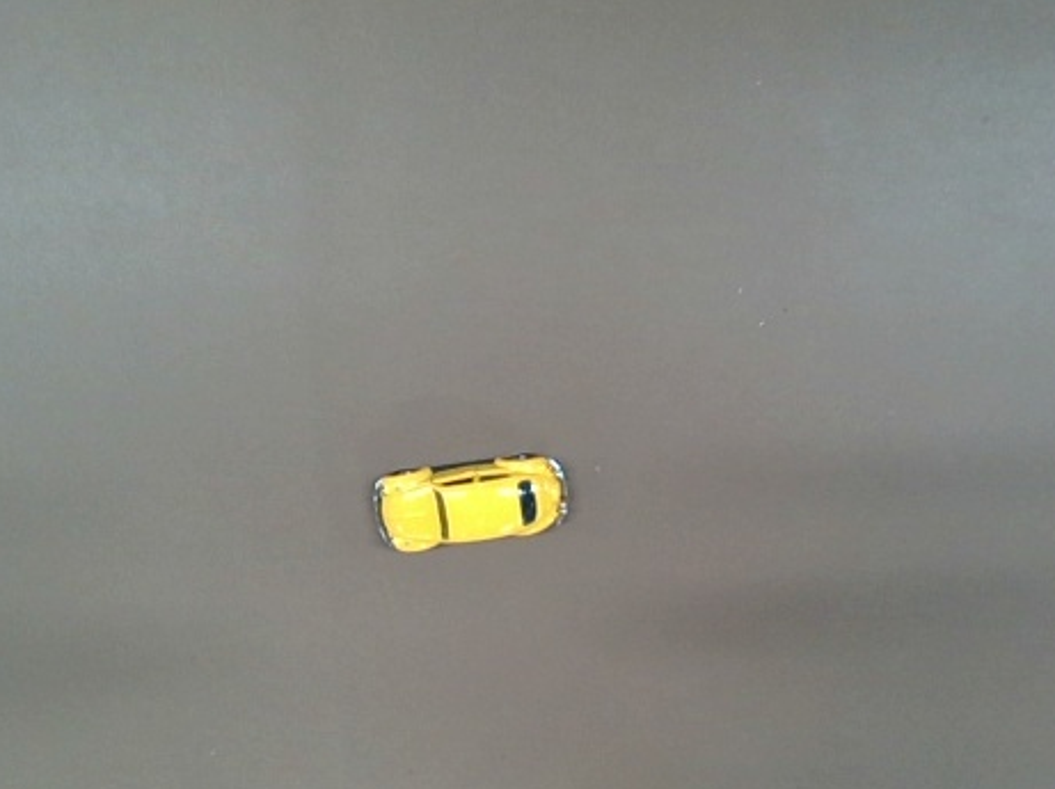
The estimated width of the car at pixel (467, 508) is 4.4 cm.
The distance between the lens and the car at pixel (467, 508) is 50.2 cm.
